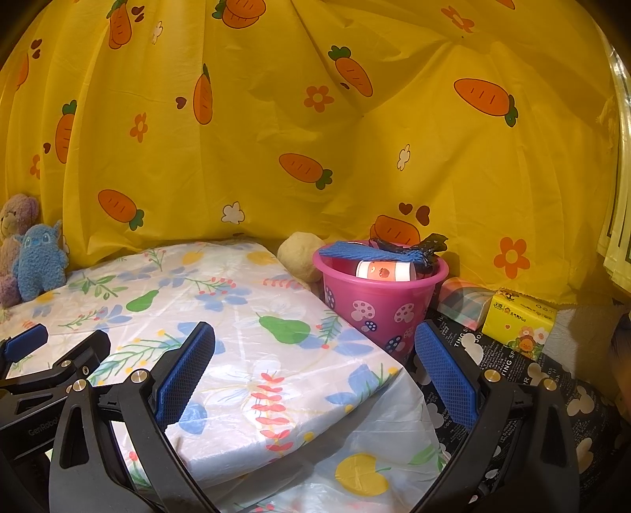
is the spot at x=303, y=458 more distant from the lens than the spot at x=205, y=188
no

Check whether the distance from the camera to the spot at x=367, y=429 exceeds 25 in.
no

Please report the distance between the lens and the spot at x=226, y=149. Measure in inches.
I'd estimate 21.6 in.

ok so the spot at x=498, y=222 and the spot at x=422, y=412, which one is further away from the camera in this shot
Farther: the spot at x=498, y=222

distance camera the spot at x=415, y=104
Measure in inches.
The spot at x=415, y=104 sits about 18.9 in away.

